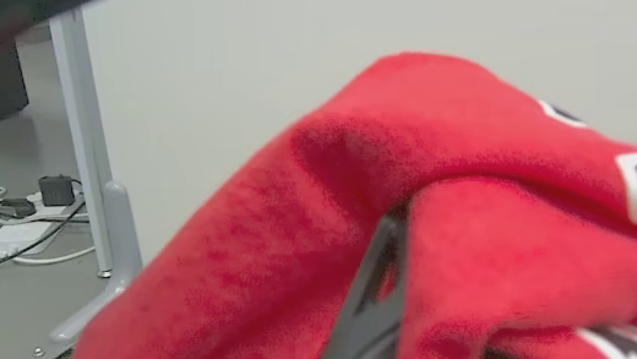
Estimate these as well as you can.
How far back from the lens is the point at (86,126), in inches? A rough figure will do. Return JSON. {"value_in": 37}
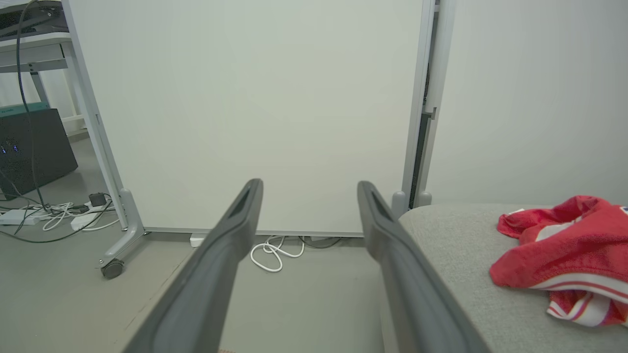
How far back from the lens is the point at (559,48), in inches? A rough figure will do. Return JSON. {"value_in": 22}
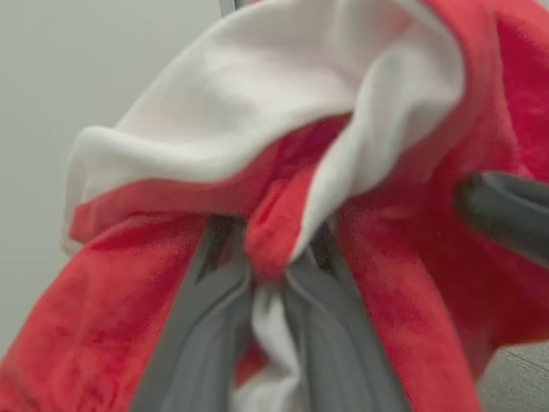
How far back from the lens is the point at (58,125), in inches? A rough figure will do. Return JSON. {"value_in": 24}
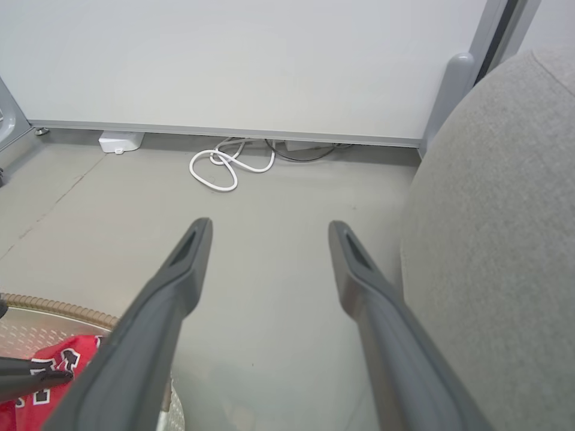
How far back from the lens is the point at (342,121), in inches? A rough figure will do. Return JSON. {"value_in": 23}
